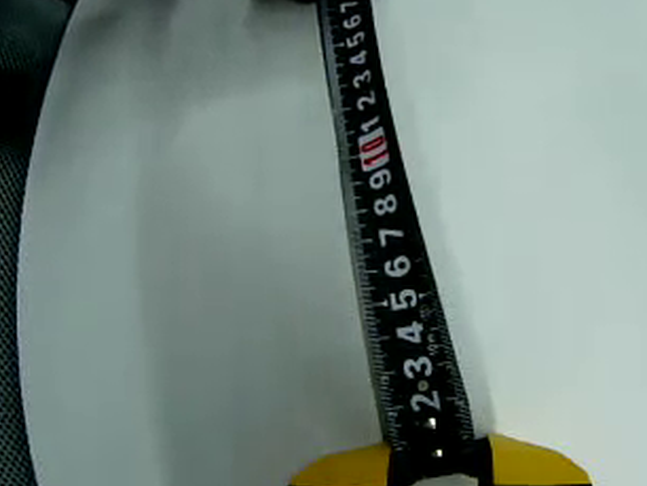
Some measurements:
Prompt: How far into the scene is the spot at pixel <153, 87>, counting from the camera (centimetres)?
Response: 19.7 centimetres.

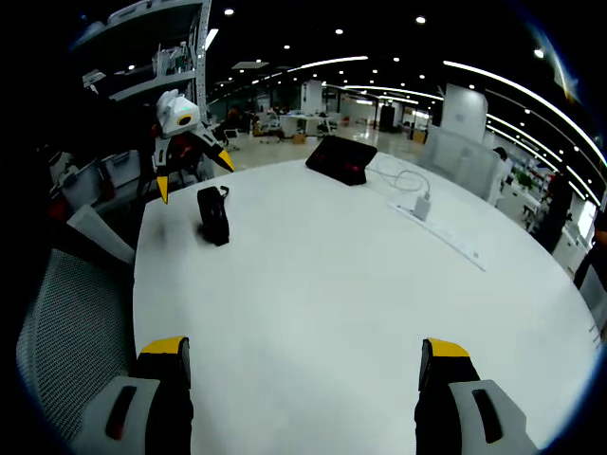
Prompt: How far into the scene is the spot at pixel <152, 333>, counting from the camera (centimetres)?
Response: 18.7 centimetres.

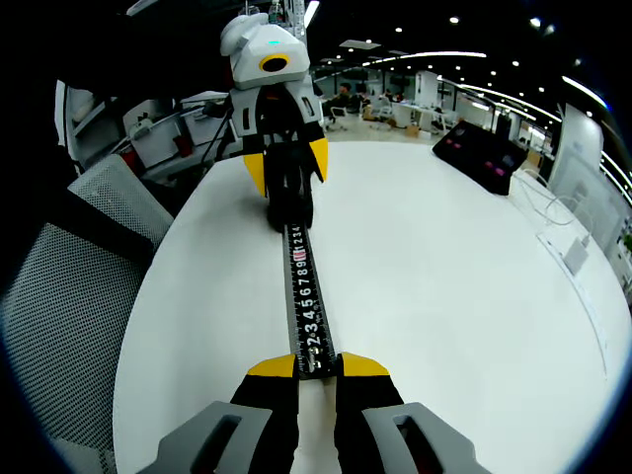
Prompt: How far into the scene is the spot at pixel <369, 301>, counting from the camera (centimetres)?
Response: 15.3 centimetres.

